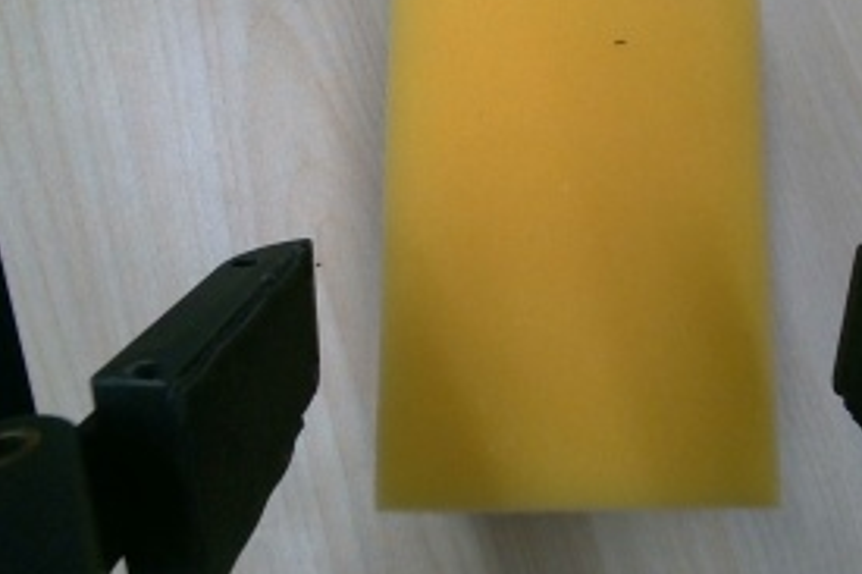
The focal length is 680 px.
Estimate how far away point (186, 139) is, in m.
0.156
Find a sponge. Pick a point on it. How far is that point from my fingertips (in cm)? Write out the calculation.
Where the fingertips would meet: pixel (563, 265), depth: about 11.2 cm
Sponge: pixel (578, 196), depth: about 12.2 cm
Ahead = object depth - fingertip depth = 12.2 - 11.2 = 1.0 cm
Right of the fingertips: about 0.3 cm
Down from the fingertips: about -1.2 cm
Straight-line distance = sqrt(ahead^2 + right^2 + down^2) = sqrt(1.0^2 + 0.3^2 + (-1.2)^2) = 1.6 cm
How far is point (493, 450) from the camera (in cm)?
11.7
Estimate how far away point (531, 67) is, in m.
0.124
